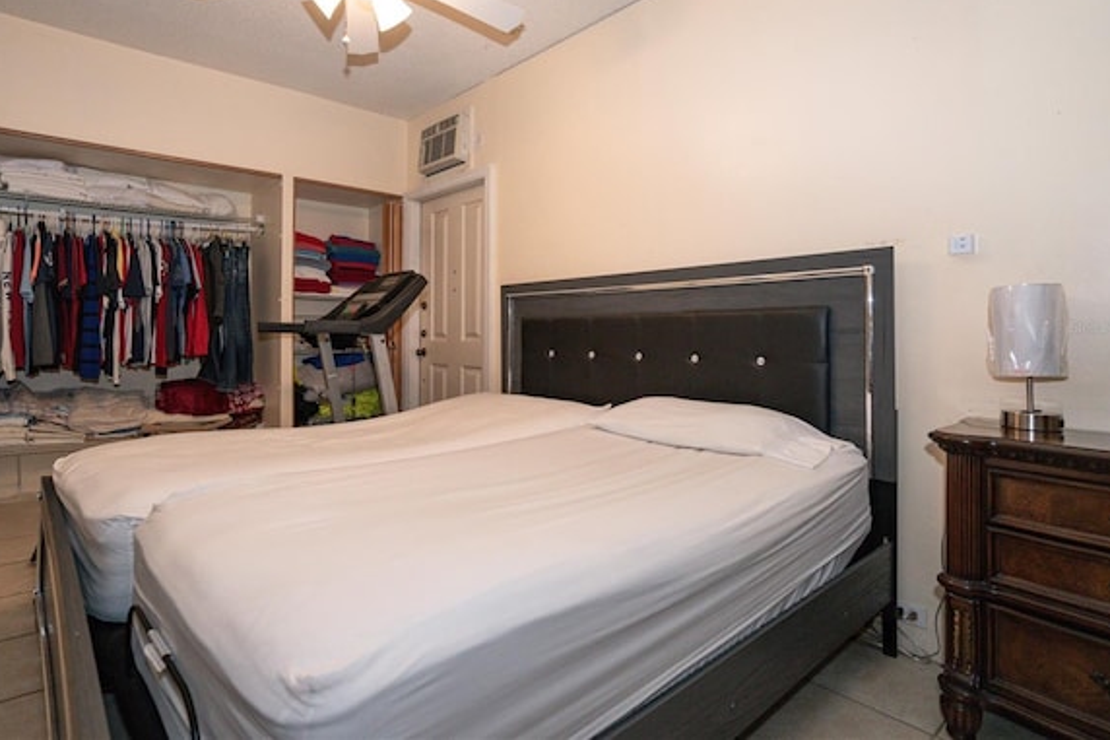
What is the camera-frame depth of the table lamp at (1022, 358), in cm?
144.9
